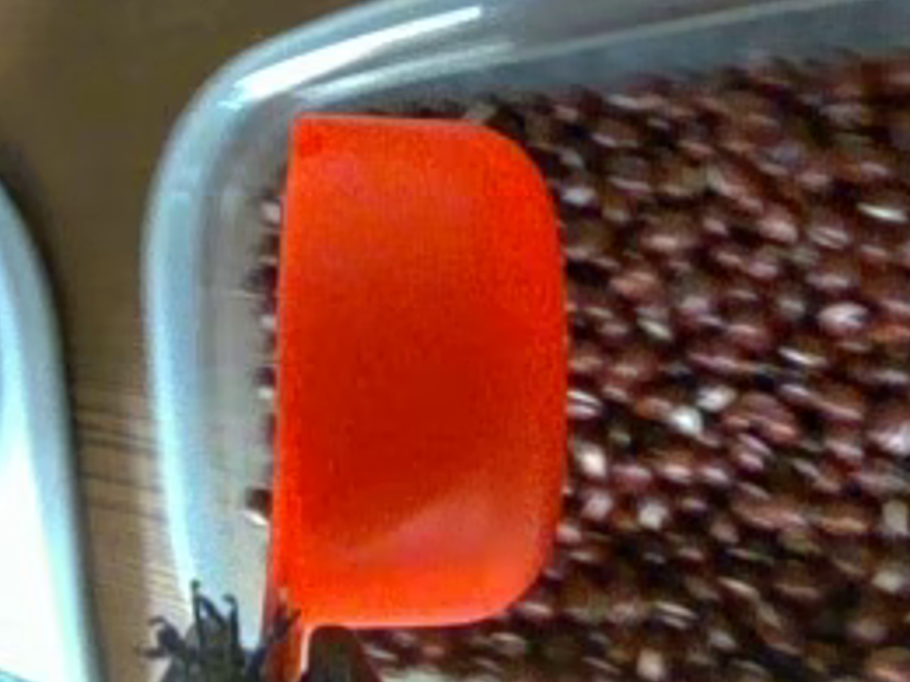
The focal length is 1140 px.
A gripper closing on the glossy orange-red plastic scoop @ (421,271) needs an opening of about 0.027 m.
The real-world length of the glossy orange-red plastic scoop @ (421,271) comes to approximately 0.049 m.
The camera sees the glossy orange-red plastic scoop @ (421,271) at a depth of 0.107 m.
